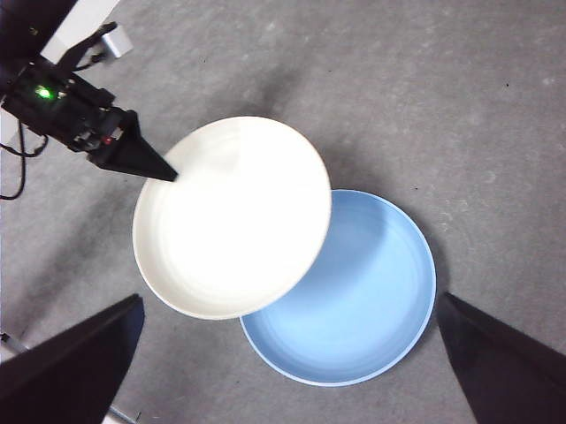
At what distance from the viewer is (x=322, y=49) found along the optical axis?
60.0 cm

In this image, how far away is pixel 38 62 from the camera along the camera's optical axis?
0.323 m

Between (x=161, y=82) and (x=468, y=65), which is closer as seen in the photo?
(x=468, y=65)

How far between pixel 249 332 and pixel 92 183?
0.385 meters

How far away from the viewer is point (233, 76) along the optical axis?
638mm

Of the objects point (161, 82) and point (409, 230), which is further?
point (161, 82)

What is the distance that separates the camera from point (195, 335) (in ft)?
1.441

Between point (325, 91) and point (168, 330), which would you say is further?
point (325, 91)

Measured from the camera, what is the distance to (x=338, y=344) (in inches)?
15.14

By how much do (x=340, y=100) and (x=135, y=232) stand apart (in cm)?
31.5

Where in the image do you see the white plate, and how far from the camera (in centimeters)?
[233, 217], 40.5 centimeters

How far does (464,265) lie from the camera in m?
0.386

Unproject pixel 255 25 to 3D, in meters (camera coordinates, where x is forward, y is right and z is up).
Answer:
(0.686, -0.060, 0.319)

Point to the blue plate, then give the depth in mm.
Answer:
[353,300], 401 mm

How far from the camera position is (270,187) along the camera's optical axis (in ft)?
1.307

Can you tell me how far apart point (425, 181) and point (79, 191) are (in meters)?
0.510

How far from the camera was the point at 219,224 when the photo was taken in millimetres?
406

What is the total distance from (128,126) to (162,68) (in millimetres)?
397

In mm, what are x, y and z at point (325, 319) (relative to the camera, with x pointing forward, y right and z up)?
(400, 36, -109)
